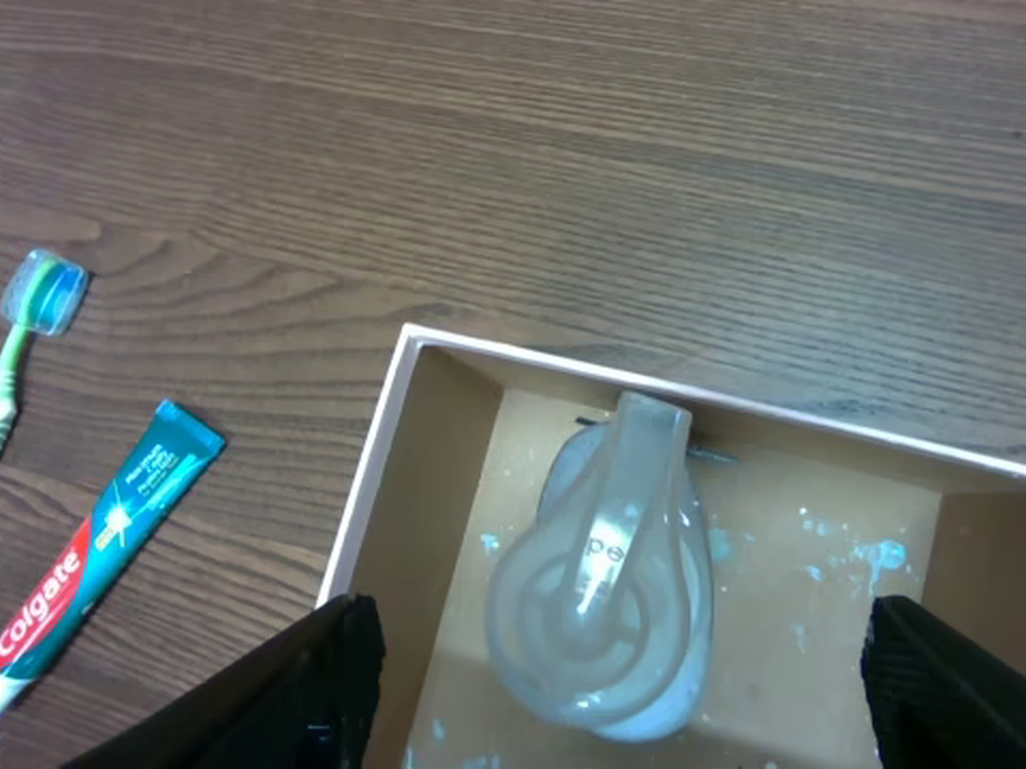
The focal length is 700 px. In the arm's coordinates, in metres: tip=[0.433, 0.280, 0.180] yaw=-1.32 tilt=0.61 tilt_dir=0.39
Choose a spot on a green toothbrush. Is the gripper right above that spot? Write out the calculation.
Green toothbrush: at (45, 289)
Spot straight below the gripper: (641, 581)
Error right in the picture ≈ -0.285 m
Error up in the picture ≈ 0.114 m
Picture right, in the arm's axes = (cos(yaw), sin(yaw)) = (cos(-1.32), sin(-1.32)) = (0.248, -0.969)
Picture up, in the arm's axes = (-sin(yaw), cos(yaw)) = (0.969, 0.248)
Move = error right × picture right + error up × picture up = -0.285 × (0.248, -0.969) + 0.114 × (0.969, 0.248) = (0.040, 0.304) m
Goal = tip + move = (0.433, 0.280) + (0.040, 0.304) = (0.473, 0.584) m
Length of the move = √(0.040² + 0.304²) = 0.307 m
Lined up (within 0.02 m)? 0.307 ≥ 0.02, so no
